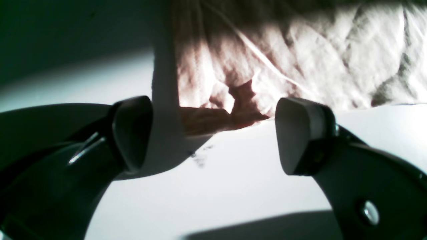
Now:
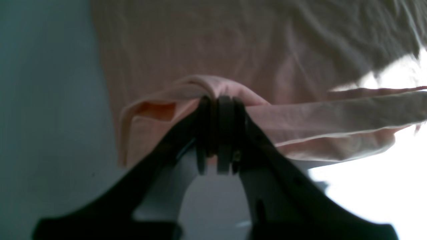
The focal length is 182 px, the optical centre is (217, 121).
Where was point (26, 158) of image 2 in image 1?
out of view
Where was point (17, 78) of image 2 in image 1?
out of view
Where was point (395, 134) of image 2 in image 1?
out of view
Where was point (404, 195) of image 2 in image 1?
out of view
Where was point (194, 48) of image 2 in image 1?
out of view
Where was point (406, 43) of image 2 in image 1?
out of view
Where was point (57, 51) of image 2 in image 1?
out of view
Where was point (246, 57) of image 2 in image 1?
out of view
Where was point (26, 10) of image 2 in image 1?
out of view
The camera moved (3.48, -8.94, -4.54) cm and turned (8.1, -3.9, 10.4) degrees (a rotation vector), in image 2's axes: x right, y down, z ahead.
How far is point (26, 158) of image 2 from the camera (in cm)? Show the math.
Match in image 1: out of view, so can't triangulate
Depth ≈ 19.3 cm
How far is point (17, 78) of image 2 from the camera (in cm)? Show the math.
Match in image 1: out of view, so can't triangulate
Depth ≈ 22.0 cm
